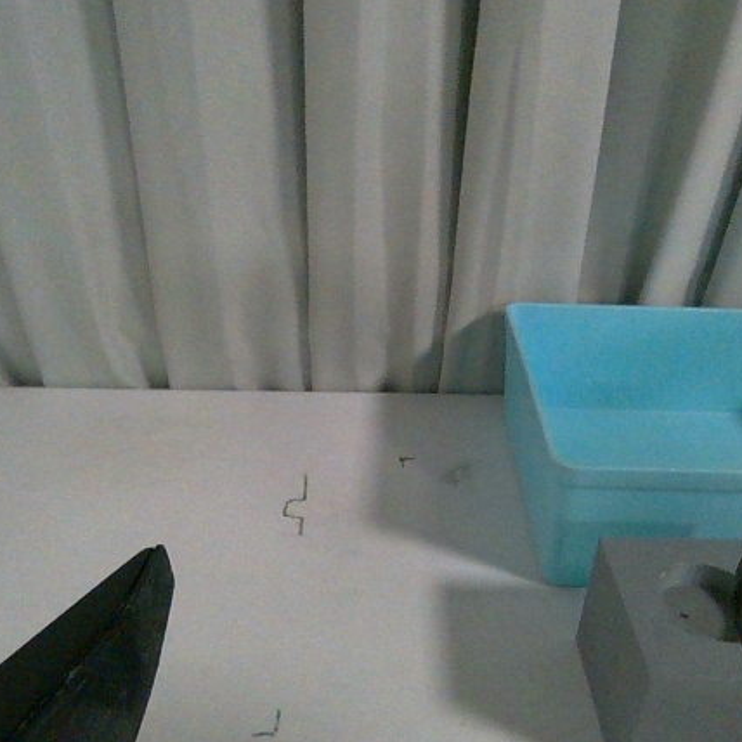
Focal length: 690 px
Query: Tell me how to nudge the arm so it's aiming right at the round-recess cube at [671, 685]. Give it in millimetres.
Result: Jog 118 mm right and 181 mm down.
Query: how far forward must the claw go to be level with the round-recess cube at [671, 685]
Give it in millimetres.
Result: 118 mm from the fingertips.
